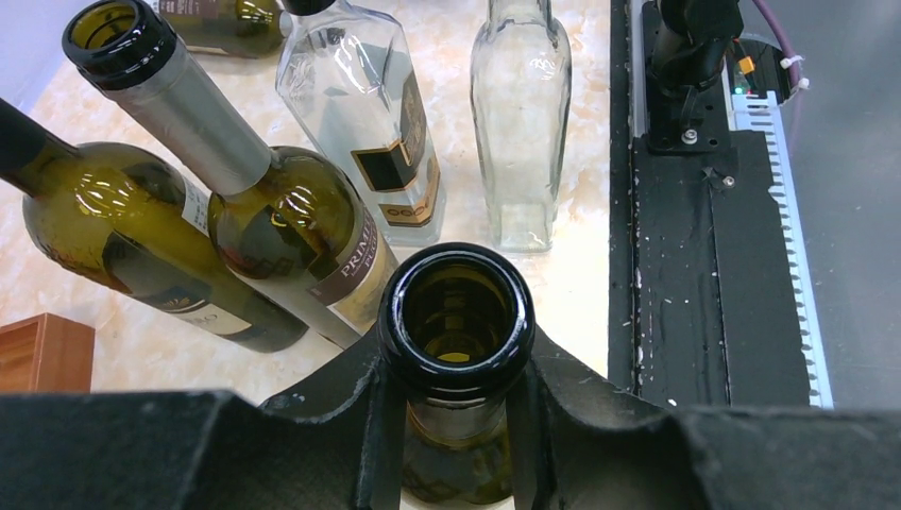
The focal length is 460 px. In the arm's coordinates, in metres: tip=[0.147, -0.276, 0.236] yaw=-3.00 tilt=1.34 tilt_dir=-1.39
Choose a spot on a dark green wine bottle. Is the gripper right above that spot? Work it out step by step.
Dark green wine bottle: at (455, 324)
Spot straight below the gripper: (512, 412)
Error right in the image ≈ 0.006 m (measured parallel to the ground, though from here the point appears left of the landing spot)
Error up in the image ≈ -0.014 m (measured parallel to the ground, though from here the point appears above the landing spot)
Image right, in the arm's axes = (cos(yaw), sin(yaw)) = (cos(-3.00), sin(-3.00)) = (-0.990, -0.141)
Image up, in the arm's axes = (-sin(yaw), cos(yaw)) = (0.141, -0.990)
Move = error right * image right + error up * image up = 0.006 * (-0.990, -0.141) + (-0.014) * (0.141, -0.990) = (-0.008, 0.013) m
New position = tip + move = (0.147, -0.276) + (-0.008, 0.013) = (0.139, -0.263) m
Distance to move = sqrt((-0.008)^2 + 0.013^2) = 0.015 m
Lined up (within 0.02 m)? 0.015 < 0.02, so yes
